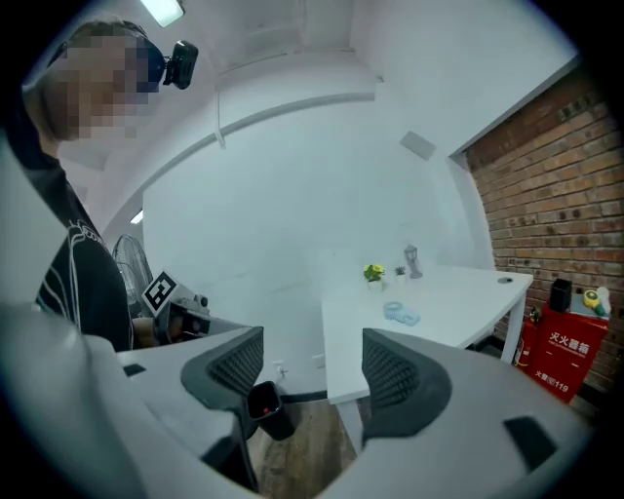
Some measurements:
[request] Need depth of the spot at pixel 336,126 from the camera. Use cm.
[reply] 83.0 centimeters
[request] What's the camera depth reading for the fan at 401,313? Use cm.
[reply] 41.0 centimeters
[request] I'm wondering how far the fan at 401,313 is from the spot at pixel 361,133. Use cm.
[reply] 109.3 centimeters
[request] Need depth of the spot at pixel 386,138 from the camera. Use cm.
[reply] 81.6 centimeters
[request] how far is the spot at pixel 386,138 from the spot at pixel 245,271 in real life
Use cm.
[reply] 129.5 centimeters
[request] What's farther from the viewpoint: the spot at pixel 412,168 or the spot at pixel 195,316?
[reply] the spot at pixel 412,168
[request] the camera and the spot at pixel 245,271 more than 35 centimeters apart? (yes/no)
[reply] yes
